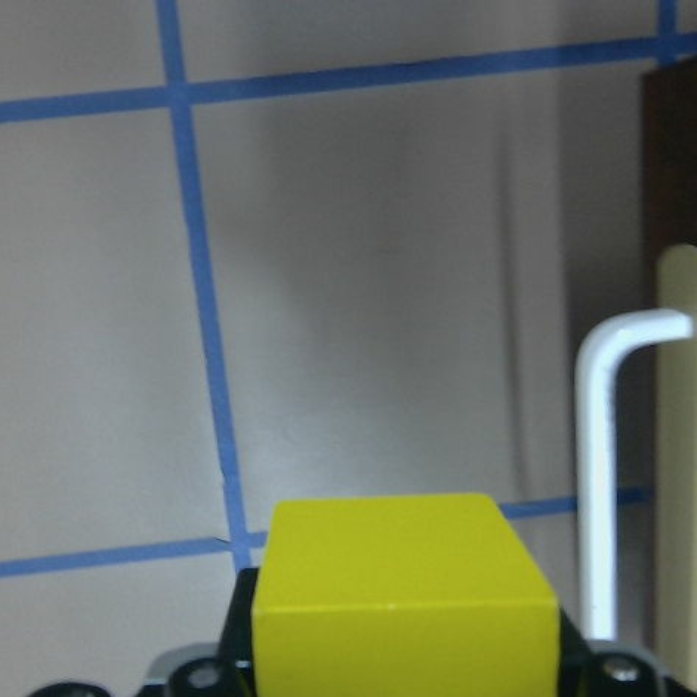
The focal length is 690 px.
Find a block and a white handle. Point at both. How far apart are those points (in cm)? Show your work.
Block: pixel (407, 603), depth ≈ 11.2 cm
White handle: pixel (617, 336), depth ≈ 21.3 cm
Gap in the image plane ≈ 8.9 cm
Depth gap = 21.3 - 11.2 = 10.1 cm
Distance = √(gap in the image plane² + depth gap²) = √(8.9² + 10.1²) = 13.5 cm
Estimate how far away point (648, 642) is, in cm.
28.2
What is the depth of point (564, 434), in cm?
38.5
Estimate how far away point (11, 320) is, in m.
0.35
